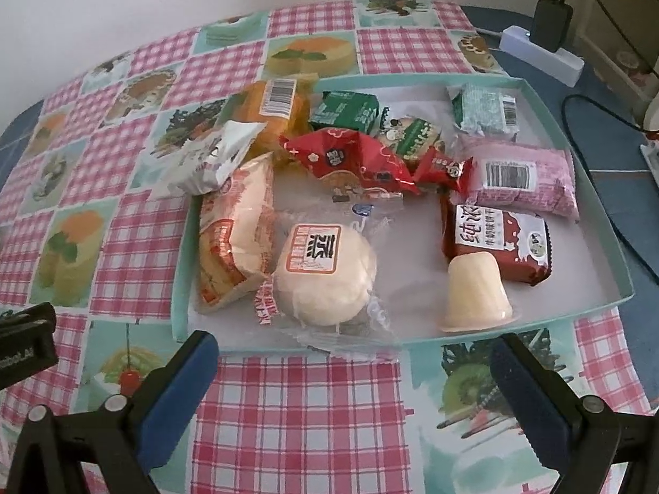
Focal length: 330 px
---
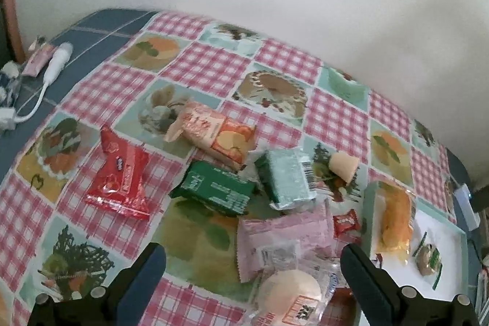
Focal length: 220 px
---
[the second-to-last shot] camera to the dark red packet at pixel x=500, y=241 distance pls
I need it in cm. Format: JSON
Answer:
{"answer_cm": 18.4}
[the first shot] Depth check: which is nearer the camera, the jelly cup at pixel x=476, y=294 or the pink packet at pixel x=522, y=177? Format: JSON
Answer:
{"answer": "jelly cup"}
